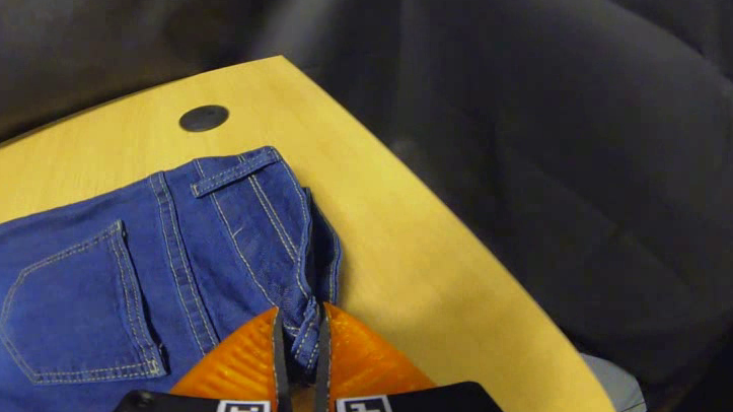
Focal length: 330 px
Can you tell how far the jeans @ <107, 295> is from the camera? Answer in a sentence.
From the viewpoint of this photo, the jeans @ <107, 295> is 0.126m away.
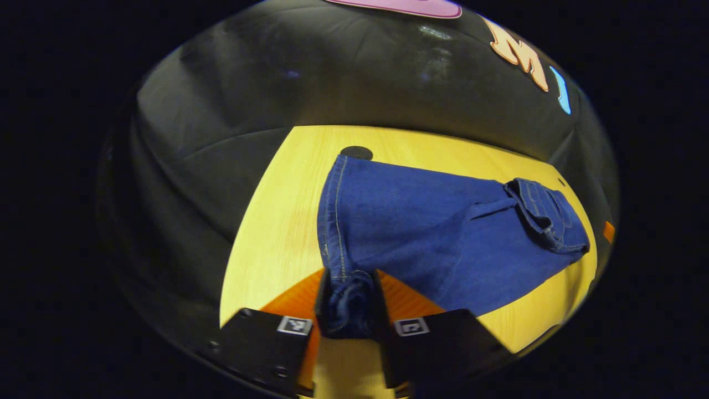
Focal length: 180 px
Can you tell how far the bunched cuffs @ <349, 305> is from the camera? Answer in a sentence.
From the viewpoint of this photo, the bunched cuffs @ <349, 305> is 0.106m away.
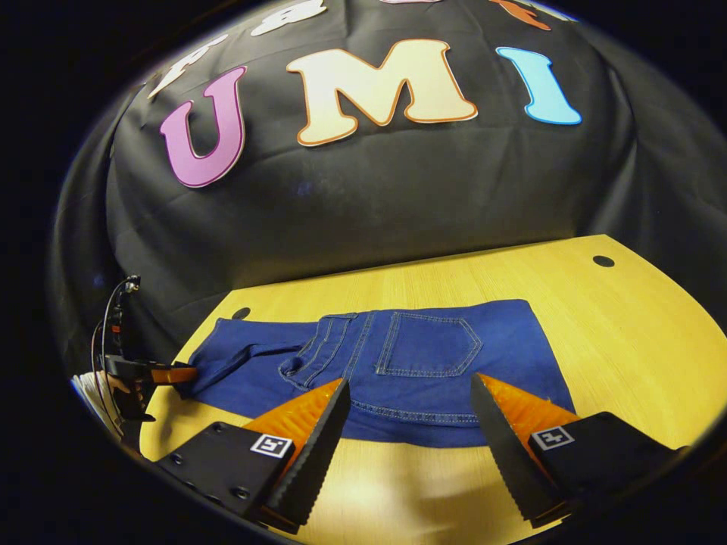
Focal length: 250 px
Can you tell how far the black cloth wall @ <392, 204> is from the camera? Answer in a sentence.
From the viewpoint of this photo, the black cloth wall @ <392, 204> is 0.493m away.
